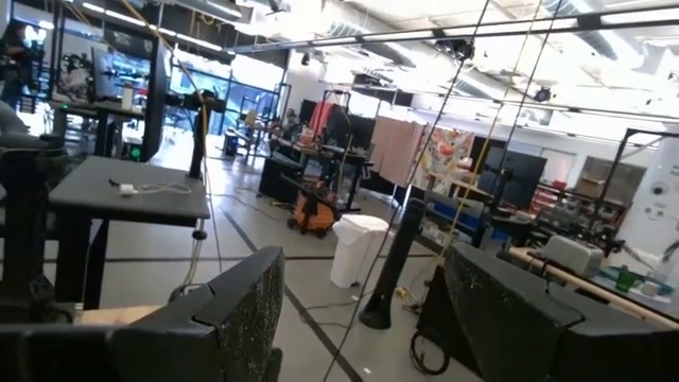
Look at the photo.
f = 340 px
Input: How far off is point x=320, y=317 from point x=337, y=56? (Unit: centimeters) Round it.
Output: It's about 414 centimeters.
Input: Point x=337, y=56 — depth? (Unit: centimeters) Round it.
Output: I'd estimate 536 centimeters.
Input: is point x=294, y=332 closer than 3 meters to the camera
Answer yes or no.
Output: yes
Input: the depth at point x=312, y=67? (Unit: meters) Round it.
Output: I'd estimate 5.40 meters.
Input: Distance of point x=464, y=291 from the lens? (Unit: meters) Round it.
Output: That's 0.10 meters.
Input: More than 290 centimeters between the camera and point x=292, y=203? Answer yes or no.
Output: yes
